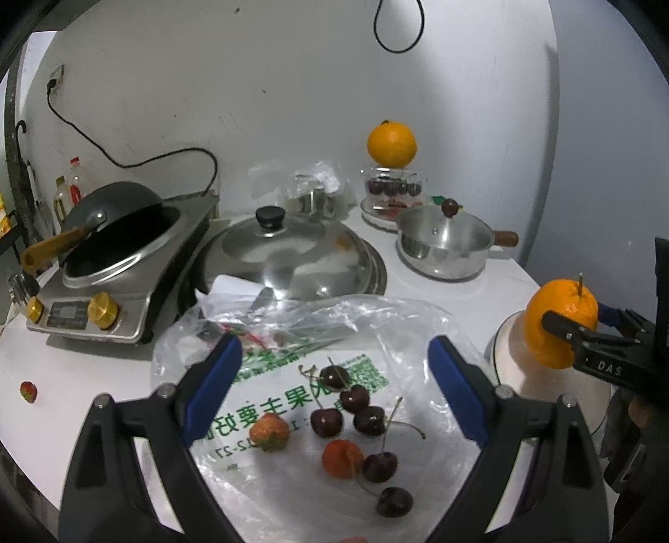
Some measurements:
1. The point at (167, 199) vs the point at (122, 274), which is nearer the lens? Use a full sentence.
In the depth comparison of the point at (167, 199) and the point at (122, 274), the closer one is the point at (122, 274).
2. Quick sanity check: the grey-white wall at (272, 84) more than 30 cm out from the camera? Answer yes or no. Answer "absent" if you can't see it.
yes
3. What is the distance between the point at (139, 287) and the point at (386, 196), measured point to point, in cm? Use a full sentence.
As the crow flies, the point at (139, 287) to the point at (386, 196) is 45.0 cm.
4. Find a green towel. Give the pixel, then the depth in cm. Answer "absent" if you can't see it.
absent
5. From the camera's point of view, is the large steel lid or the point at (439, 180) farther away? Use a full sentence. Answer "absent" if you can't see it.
Between the point at (439, 180) and the large steel lid, the more distant from the lens is the point at (439, 180).
